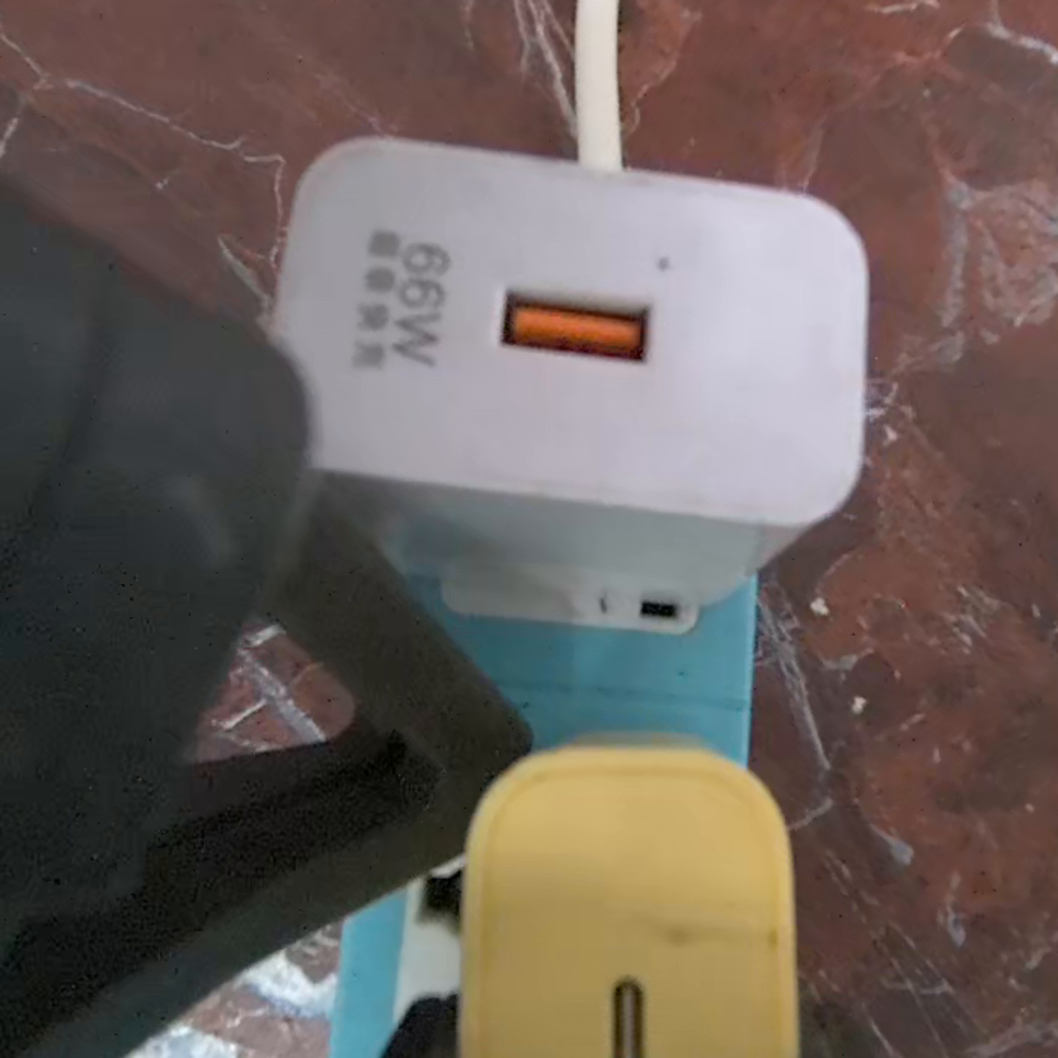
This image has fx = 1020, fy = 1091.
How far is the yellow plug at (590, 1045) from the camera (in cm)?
8.1
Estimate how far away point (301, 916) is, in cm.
9.7
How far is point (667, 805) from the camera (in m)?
0.086
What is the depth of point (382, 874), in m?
0.105
